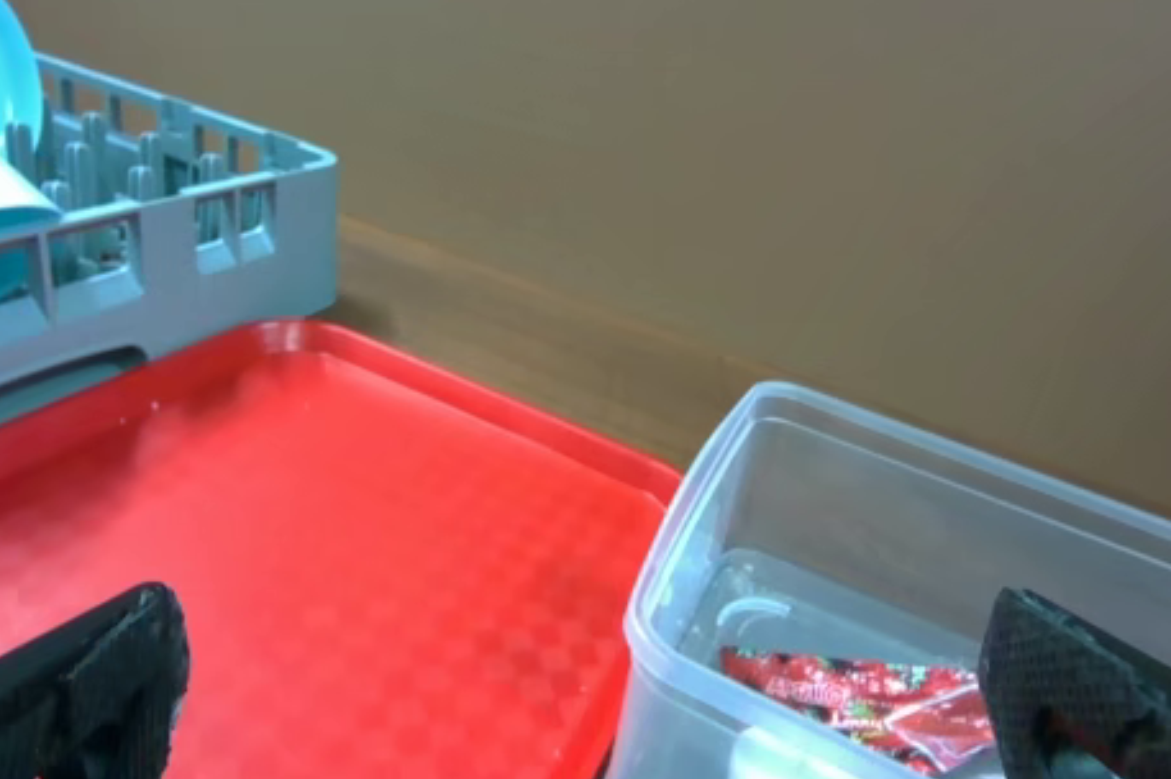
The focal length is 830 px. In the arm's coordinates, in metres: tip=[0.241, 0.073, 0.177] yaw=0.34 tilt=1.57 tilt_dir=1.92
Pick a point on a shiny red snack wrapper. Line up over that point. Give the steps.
Shiny red snack wrapper: pixel (908, 708)
Going straight down, the gripper lands: below the image
Error right in the image ~ 0.163 m
Error up in the image ~ 0.162 m
Image right, in the arm's axes = (cos(yaw), sin(yaw)) = (cos(0.34), sin(0.34)) = (0.943, 0.333)
Image up, in the arm's axes = (-sin(yaw), cos(yaw)) = (-0.333, 0.943)
Move = error right * image right + error up * image up = 0.163 * (0.943, 0.333) + 0.162 * (-0.333, 0.943) = (0.100, 0.207) m
Goal = tip + move = (0.241, 0.073) + (0.100, 0.207) = (0.341, 0.280) m
Distance to move = sqrt(0.100**2 + 0.207**2) = 0.230 m
Lined up before moving (within 0.02 m)? 0.230 >= 0.02, so no
